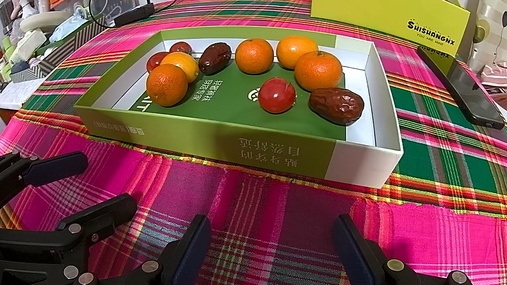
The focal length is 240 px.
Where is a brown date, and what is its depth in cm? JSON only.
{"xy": [340, 106], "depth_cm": 15.4}
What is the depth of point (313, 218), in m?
0.13
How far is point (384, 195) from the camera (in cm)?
13.4
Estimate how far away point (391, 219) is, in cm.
12.4
